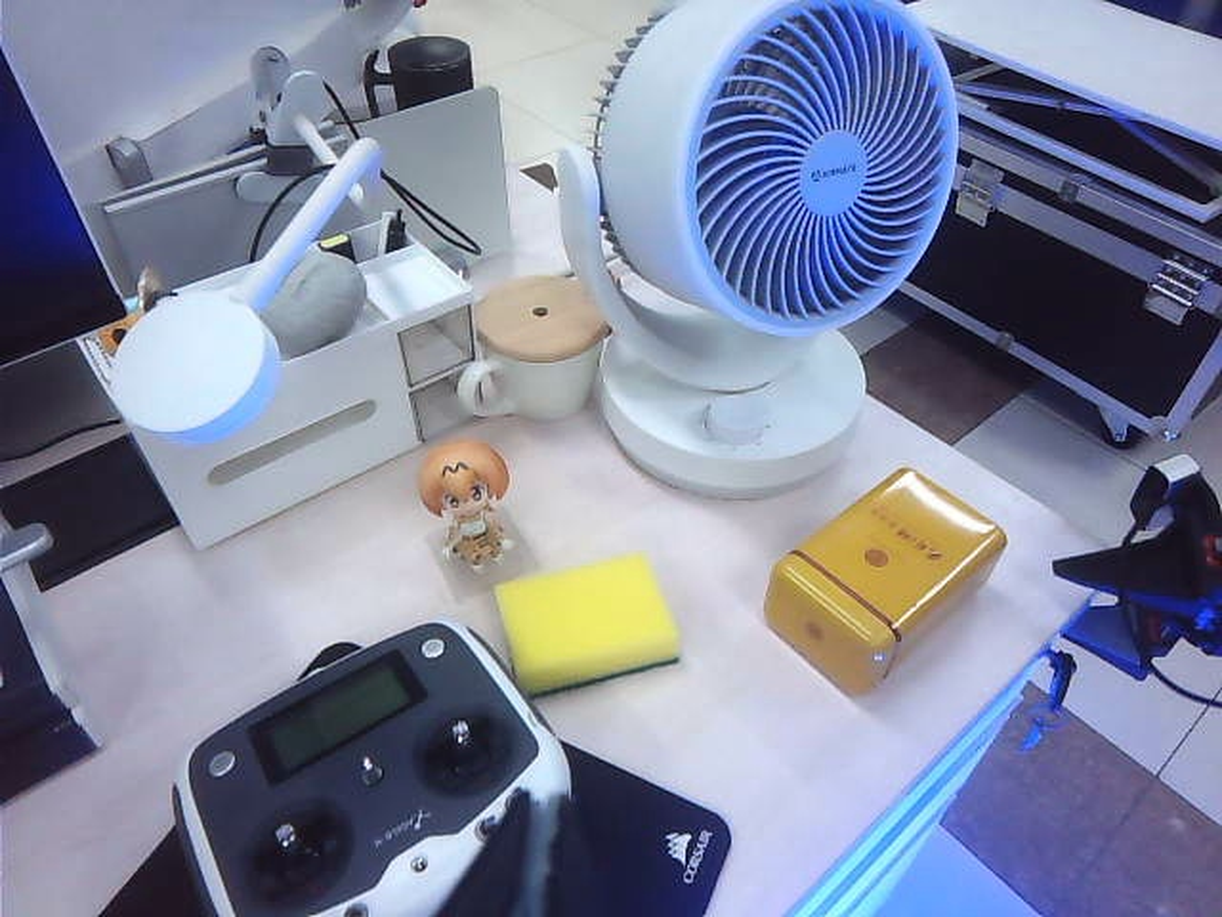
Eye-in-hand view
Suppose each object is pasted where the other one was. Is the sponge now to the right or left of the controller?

left

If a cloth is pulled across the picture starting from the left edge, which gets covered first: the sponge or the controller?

the controller

